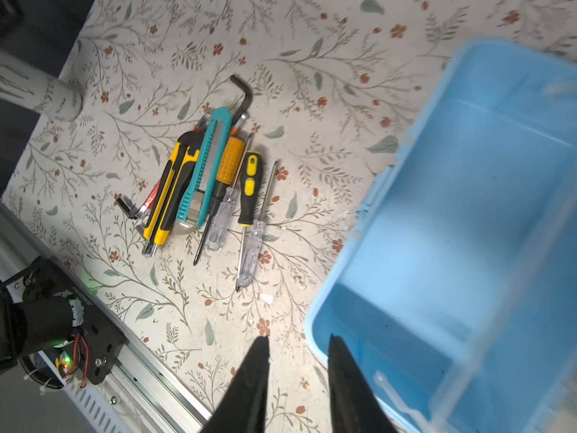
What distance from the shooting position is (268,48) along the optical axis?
0.32 metres

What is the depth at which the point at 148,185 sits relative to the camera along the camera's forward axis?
0.36 metres

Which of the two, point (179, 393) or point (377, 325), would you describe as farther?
point (179, 393)

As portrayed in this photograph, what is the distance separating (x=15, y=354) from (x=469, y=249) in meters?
0.50

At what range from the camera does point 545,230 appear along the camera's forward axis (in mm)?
208

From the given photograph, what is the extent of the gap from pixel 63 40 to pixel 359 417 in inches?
26.79

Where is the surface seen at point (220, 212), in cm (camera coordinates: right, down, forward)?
(-8.5, -0.5, 30.7)

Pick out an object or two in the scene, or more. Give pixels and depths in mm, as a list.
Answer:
- box (471, 209): 227 mm

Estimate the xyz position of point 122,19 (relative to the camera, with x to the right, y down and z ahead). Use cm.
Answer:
(-27.1, -30.3, 40.3)

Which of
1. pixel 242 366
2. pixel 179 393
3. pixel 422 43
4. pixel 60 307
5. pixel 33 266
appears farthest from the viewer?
pixel 33 266

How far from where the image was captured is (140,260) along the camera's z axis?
1.146ft

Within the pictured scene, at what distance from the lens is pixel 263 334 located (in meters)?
0.28

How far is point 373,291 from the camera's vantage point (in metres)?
0.25

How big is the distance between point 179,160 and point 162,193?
4.5cm

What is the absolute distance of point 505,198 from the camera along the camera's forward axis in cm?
21.9

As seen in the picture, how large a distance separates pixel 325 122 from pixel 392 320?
0.21m

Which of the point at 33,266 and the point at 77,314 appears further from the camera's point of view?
the point at 33,266

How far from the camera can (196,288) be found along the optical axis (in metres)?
0.32
